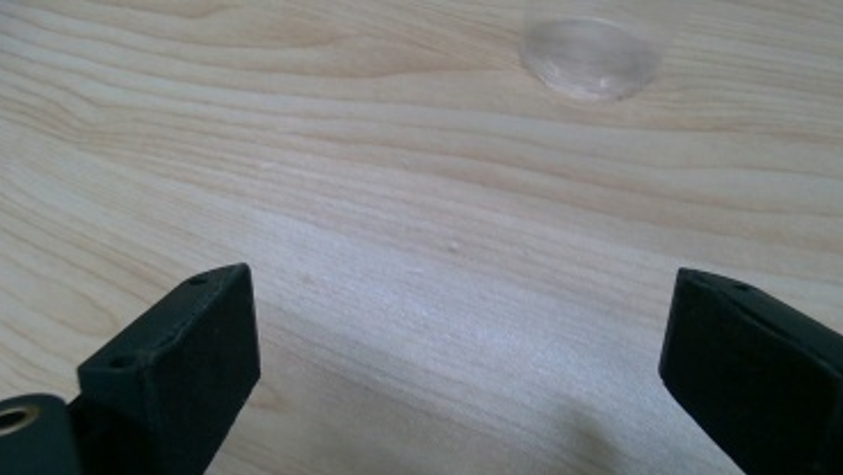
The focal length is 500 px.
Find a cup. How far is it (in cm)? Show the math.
Pixel: (595, 42)
Edge pixels: (519, 50), (663, 50)
Size in the image = 663 - 519 = 144 px
Real size ~ 4.7 cm
Distance = focal length * real size / size in the image = 500 * 4.7 / 144 = 16.3 cm
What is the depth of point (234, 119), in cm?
16.4
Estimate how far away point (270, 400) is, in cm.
11.8
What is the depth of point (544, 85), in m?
0.17
